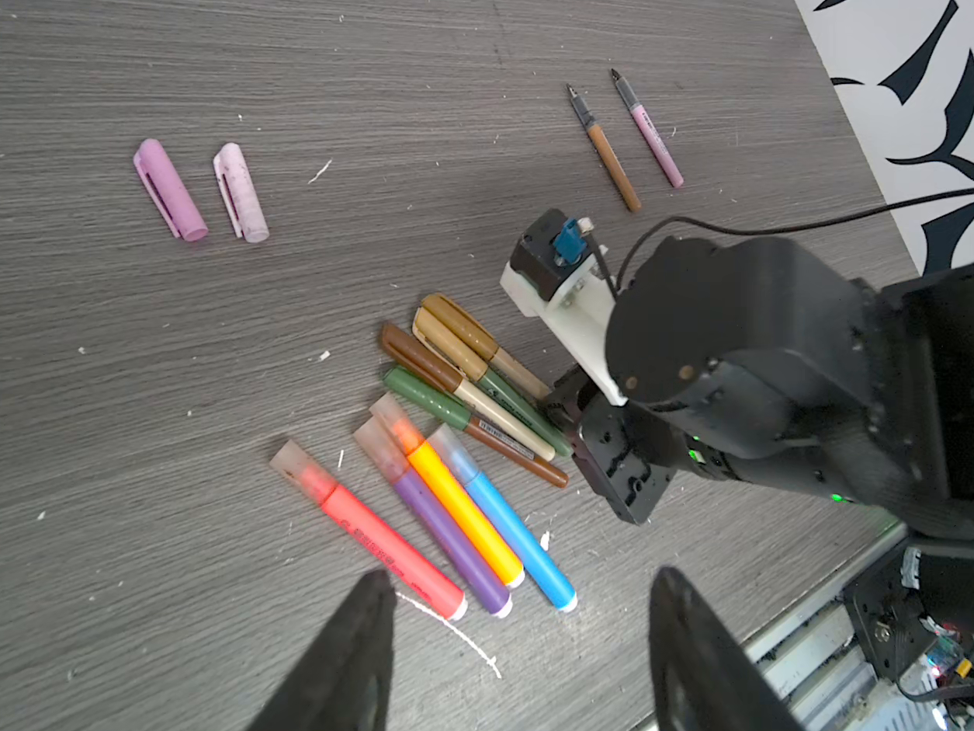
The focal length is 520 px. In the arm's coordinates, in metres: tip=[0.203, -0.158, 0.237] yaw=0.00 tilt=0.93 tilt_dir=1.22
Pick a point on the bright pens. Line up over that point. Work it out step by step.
Bright pens: pixel (446, 537)
Spot straight below the gripper: (340, 560)
Offset right in the image ≈ 0.056 m
Offset up in the image ≈ 0.011 m
Image right, in the arm's axes = (cos(yaw), sin(yaw)) = (cos(0.00), sin(0.00)) = (1.000, 0.000)
Image up, in the arm's axes = (-sin(yaw), cos(yaw)) = (0.000, 1.000)
Move = offset right × image right + offset up × image up = 0.056 × (1.000, 0.000) + 0.011 × (0.000, 1.000) = (0.056, 0.011) m
Target = tip + move = (0.203, -0.158) + (0.056, 0.011) = (0.259, -0.147) m
Distance to move = √(0.056² + 0.011²) = 0.057 m
Lined up to begin with (within 0.02 m)? 0.057 ≥ 0.02, so no
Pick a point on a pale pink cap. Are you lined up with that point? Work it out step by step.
Pale pink cap: pixel (240, 191)
Spot straight below the gripper: (340, 560)
Offset right in the image ≈ -0.081 m
Offset up in the image ≈ 0.190 m
Image right, in the arm's axes = (cos(yaw), sin(yaw)) = (cos(0.00), sin(0.00)) = (1.000, 0.000)
Image up, in the arm's axes = (-sin(yaw), cos(yaw)) = (0.000, 1.000)
Move = offset right × image right + offset up × image up = -0.081 × (1.000, 0.000) + 0.190 × (0.000, 1.000) = (-0.081, 0.190) m
Target = tip + move = (0.203, -0.158) + (-0.081, 0.190) = (0.122, 0.032) m
Distance to move = √((-0.081)² + 0.190²) = 0.207 m
Lined up (within 0.02 m)? 0.207 ≥ 0.02, so no
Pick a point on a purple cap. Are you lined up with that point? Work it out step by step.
Purple cap: pixel (171, 187)
Spot straight below the gripper: (340, 560)
Offset right in the image ≈ -0.116 m
Offset up in the image ≈ 0.183 m
Image right, in the arm's axes = (cos(yaw), sin(yaw)) = (cos(0.00), sin(0.00)) = (1.000, 0.000)
Image up, in the arm's axes = (-sin(yaw), cos(yaw)) = (0.000, 1.000)
Move = offset right × image right + offset up × image up = -0.116 × (1.000, 0.000) + 0.183 × (0.000, 1.000) = (-0.116, 0.183) m
Target = tip + move = (0.203, -0.158) + (-0.116, 0.183) = (0.087, 0.025) m
Distance to move = √((-0.116)² + 0.183²) = 0.217 m
Lined up (within 0.02 m)? 0.217 ≥ 0.02, so no
